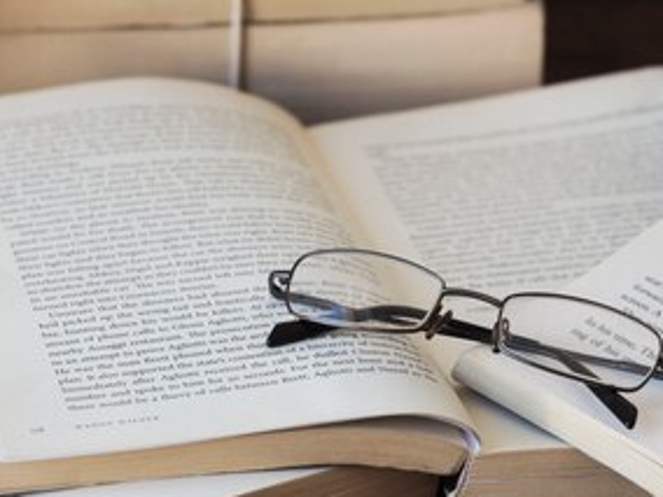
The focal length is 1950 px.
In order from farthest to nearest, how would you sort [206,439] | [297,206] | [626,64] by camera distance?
[626,64] > [297,206] > [206,439]

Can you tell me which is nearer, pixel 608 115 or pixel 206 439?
pixel 206 439

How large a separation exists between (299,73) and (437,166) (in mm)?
110

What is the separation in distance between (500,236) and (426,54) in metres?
0.16

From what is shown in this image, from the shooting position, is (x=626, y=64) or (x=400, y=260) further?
(x=626, y=64)

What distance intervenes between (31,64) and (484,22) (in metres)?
0.24

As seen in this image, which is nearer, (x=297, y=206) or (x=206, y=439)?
(x=206, y=439)

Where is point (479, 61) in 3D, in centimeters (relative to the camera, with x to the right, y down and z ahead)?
(8, -10, 106)

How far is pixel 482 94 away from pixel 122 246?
0.29 metres

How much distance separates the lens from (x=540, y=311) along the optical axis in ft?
2.73

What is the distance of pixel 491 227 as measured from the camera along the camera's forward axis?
36.9 inches

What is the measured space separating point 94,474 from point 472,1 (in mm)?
414

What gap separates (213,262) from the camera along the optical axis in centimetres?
84

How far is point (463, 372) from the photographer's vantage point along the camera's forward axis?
808 millimetres

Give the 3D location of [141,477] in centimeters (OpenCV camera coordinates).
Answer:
(-7, 9, 74)

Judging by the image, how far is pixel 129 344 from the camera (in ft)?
2.60

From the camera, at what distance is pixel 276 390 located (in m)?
0.77

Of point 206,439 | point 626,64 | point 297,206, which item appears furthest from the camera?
point 626,64

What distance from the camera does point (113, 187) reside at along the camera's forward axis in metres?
0.89

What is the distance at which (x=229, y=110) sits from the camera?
0.97 metres

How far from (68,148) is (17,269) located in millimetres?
99

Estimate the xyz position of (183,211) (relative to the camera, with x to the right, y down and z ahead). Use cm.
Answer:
(-7, -2, 88)

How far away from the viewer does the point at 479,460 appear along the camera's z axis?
78cm
